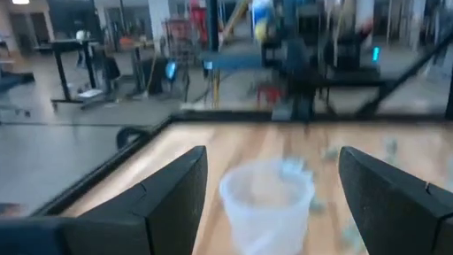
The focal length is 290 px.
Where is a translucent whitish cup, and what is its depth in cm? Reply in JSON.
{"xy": [266, 191], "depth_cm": 30.2}
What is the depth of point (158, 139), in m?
0.54
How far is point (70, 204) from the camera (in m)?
0.38
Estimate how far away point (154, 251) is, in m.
0.06
